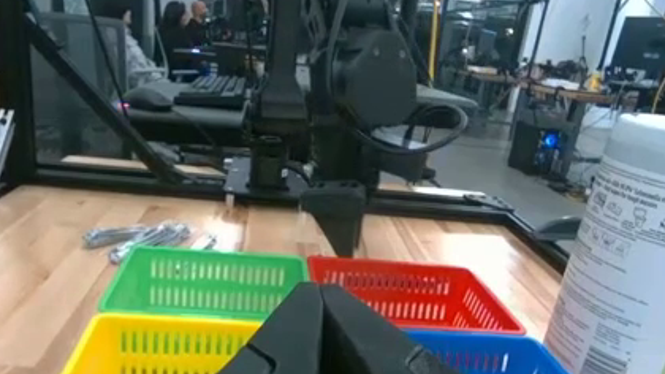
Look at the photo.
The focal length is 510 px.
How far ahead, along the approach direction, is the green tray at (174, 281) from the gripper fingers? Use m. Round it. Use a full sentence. The forward distance from the fingertips along the gripper's pointing direction to the green tray at (174, 281) is 0.31 meters.
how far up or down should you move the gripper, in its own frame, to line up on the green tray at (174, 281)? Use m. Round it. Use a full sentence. The up/down move of the end effector in its own frame that lines it up with the green tray at (174, 281) is 0.16 meters down.
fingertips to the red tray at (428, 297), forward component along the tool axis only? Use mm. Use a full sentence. The axial distance from the jaws to the red tray at (428, 297) is 318 millimeters.
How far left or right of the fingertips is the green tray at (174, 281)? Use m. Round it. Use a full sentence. Laterally, the green tray at (174, 281) lies away from the gripper tips by 0.10 meters left.
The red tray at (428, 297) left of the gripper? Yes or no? No
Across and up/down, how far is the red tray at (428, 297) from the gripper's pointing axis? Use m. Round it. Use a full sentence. The in-plane displacement from the gripper axis to the red tray at (428, 297) amounts to 0.13 meters right and 0.18 meters down.
